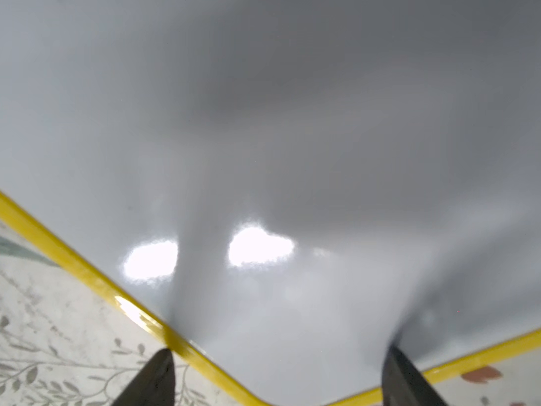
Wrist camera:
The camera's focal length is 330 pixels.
How much should the hand move up or down, in its own frame, to line up with the yellow-rimmed white whiteboard seen at (285,94)?
A) up: 7.3 centimeters
B) down: 7.3 centimeters
-> A
Depth reading at the yellow-rimmed white whiteboard seen at (285,94)?
A) 6.2 centimeters
B) 1.3 centimeters
C) 2.9 centimeters
-> A
